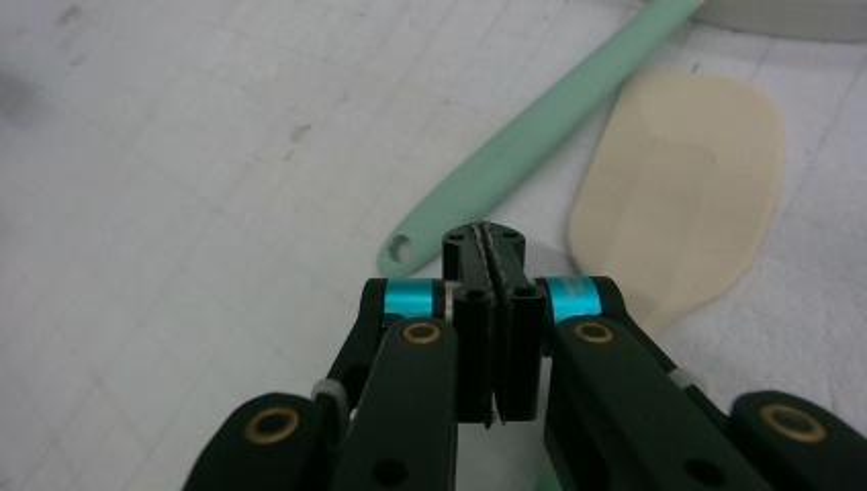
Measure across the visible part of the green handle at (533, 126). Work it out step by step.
Real size ≈ 1.2 cm
Edges: (521, 113), (552, 148)
Apparent size = √((552 − 521)² + (148 − 113)²) = 47 px
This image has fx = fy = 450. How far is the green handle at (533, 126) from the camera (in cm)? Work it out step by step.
Depth = focal length × real size / apparent size = 450 × 1.2 / 47 = 11.5 cm
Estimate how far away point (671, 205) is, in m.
0.106
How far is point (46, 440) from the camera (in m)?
0.152
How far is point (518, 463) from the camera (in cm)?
9.7
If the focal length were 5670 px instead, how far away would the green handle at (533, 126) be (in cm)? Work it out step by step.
Depth = focal length × real size / apparent size = 5670 × 1.2 / 47 = 144.8 cm
